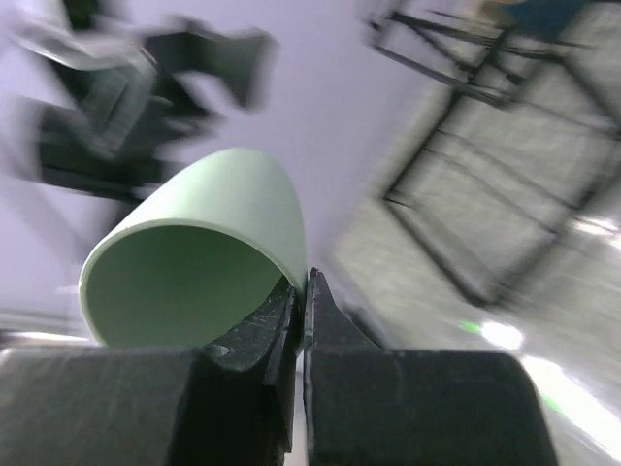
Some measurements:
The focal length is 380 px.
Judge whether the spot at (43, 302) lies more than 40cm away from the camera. Yes
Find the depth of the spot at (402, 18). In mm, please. 501mm
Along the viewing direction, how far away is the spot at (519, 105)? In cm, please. 58.5cm
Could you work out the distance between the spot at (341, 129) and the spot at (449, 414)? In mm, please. 774mm
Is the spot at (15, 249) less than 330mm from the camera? No
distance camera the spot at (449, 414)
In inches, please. 1.2in
